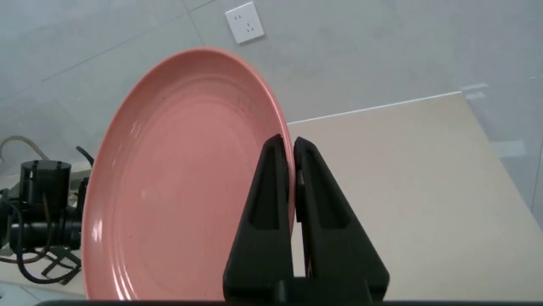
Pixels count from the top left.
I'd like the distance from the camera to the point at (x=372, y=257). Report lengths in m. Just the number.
0.07

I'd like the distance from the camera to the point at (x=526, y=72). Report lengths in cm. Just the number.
60

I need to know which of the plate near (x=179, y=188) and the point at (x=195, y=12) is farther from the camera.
point at (x=195, y=12)

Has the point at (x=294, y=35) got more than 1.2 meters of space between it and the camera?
no

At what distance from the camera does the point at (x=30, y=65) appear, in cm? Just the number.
100

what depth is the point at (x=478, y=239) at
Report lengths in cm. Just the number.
35

